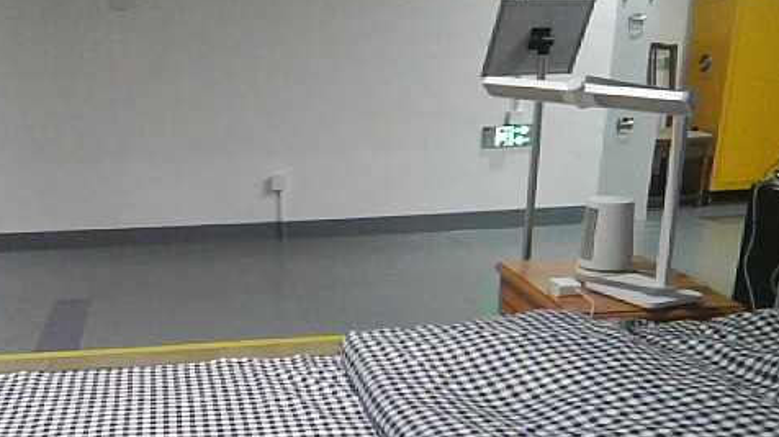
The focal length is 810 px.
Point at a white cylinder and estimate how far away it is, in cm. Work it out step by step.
Pixel: (607, 246)
Endpoints: (604, 272), (608, 196)
Size in the image = √((608 − 604)² + (272 − 196)²) = 76 px
Real size ≈ 18.5 cm
Depth = focal length × real size / size in the image = 810 × 18.5 / 76 = 197.2 cm
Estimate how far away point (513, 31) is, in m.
2.190
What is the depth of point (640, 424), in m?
1.045
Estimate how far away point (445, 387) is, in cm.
123.1
